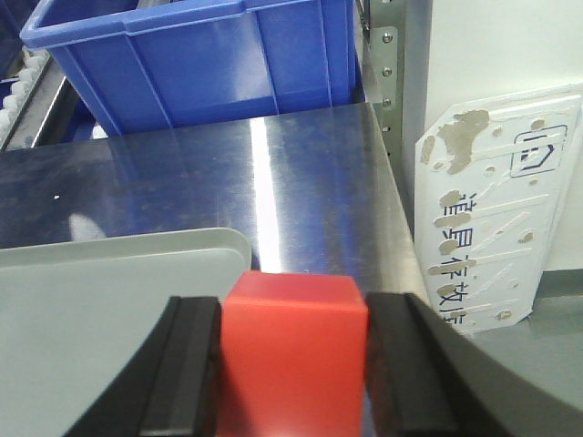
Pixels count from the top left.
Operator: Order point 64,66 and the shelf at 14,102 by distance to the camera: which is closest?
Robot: point 64,66
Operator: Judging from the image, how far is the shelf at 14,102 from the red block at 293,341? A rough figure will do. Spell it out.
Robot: seventy-one centimetres
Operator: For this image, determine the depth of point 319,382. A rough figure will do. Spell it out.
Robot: ten centimetres
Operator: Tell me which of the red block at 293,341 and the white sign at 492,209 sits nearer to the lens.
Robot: the red block
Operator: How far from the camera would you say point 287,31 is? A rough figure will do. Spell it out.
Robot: forty-seven centimetres
